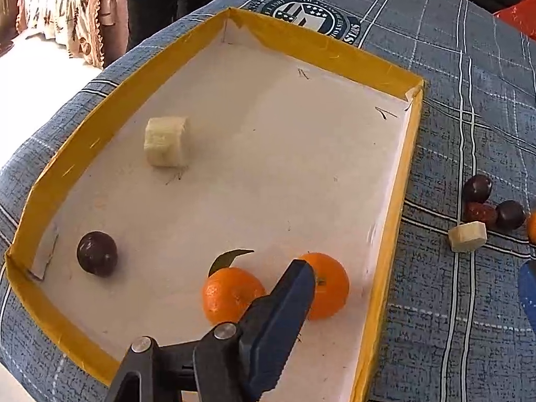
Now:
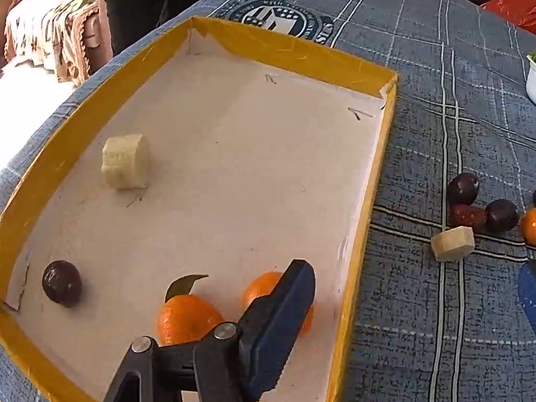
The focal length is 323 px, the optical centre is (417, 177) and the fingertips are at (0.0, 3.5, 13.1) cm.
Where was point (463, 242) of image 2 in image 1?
[477, 235]
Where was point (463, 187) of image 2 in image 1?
[478, 188]
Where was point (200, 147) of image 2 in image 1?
[238, 133]
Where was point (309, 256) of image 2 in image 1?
[340, 242]
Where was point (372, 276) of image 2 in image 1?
[396, 260]
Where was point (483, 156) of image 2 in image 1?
[494, 161]
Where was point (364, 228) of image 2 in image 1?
[393, 219]
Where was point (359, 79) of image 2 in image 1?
[386, 82]
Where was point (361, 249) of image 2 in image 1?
[391, 238]
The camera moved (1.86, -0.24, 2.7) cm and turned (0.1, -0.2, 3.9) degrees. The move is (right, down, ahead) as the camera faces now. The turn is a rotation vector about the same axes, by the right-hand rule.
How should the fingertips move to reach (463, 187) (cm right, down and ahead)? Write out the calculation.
In image 1: (478, 188)
Lens distortion: small
Without the rotation = (478, 188) rotated by (-0.1, 0.2, -3.9) degrees = (480, 184)
Shift in x = 480 - 463 = 17 px
Pixels from centre = 480 - 417 = 63 px
Depth = (focal length * move right - pixels from centre * move ahead) / shift = (323 * 1.86 - 63 * 2.7) / 17 = (600.78 - 170.1) / 17 = 430.68 / 17 = 25.3 cm
Right of the camera = (x - centre x) * depth / focal length = (463 - 417) * 25.3 / 323 = 3.6 cm
Down from the camera = (y - centre y) * depth / focal length = (187 - 177) * 25.3 / 323 = 0.8 cm
Offset = (right, down, depth) - fingertips = (3.6, 0.8, 25.3) - (0.0, 3.5, 13.1) = (3.6, -2.7, 12.2) cm
Between the fingers? no
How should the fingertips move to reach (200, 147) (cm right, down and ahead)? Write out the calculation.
In image 1: (238, 133)
Lens distortion: too large to triangulate
Depth by eye ≈ 20.2 cm
Right of the camera ≈ -16.2 cm
Down from the camera ≈ -2.2 cm
Offset = (right, down, depth) - fingertips = (-16.2, -2.2, 20.2) - (0.0, 3.5, 13.1) = (-16.2, -5.7, 7.1) cm
Between the fingers? no
